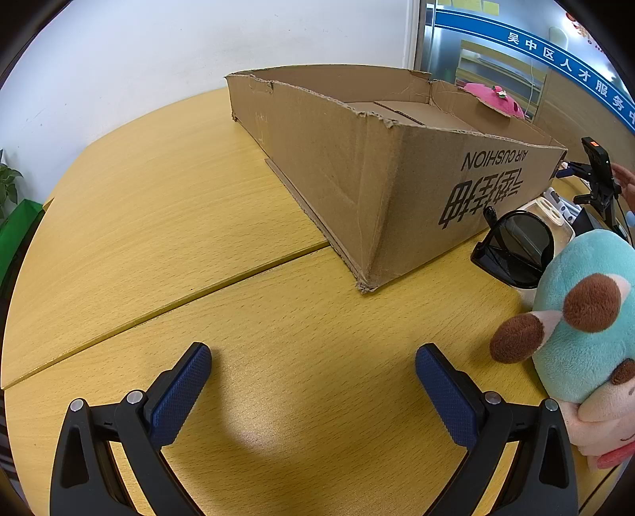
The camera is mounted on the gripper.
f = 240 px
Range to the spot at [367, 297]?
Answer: About 12.6 centimetres
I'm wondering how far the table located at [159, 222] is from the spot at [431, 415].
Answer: About 21.5 centimetres
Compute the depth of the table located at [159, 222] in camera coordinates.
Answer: About 15.8 centimetres
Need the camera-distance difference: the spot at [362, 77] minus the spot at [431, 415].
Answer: About 21.7 centimetres
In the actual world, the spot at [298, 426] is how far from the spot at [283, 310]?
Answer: About 5.7 centimetres
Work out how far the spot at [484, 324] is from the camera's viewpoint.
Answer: About 11.4 centimetres
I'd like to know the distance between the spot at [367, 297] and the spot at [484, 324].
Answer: About 7.3 centimetres
